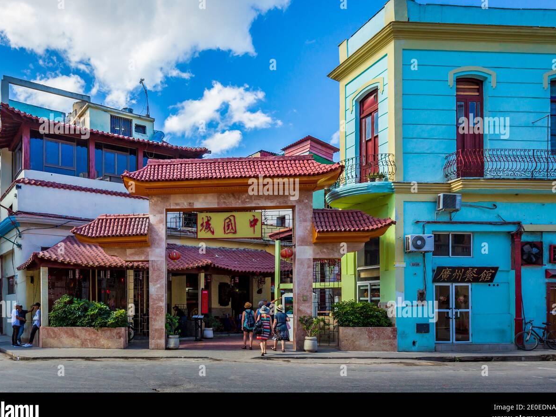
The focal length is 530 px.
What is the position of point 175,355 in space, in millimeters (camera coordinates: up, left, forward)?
(-4313, 3009, 15491)

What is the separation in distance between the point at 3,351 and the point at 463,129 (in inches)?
663

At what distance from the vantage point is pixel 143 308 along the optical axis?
22881mm

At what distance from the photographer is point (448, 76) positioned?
17.3 m

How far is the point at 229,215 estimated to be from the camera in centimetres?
1739

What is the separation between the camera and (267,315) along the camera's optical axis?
1594cm

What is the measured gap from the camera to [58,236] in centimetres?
2156

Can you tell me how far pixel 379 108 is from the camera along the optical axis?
18.1 meters

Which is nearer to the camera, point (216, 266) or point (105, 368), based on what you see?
point (105, 368)

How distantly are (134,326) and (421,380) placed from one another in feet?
48.3

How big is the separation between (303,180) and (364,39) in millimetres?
6197

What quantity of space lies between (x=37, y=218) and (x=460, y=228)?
15.7 m

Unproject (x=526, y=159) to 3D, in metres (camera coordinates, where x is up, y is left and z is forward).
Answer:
(1.58, -8.04, 17.21)

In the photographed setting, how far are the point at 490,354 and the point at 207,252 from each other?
13368mm

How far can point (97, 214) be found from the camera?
75.9ft

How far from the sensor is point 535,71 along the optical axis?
57.7ft

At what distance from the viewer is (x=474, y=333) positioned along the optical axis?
16.9 meters

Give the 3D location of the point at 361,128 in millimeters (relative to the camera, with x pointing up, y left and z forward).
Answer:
(2936, -3065, 19407)

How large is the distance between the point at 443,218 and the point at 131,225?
10.1 m

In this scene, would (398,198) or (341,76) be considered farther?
(341,76)

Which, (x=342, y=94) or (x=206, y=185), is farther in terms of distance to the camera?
(x=342, y=94)
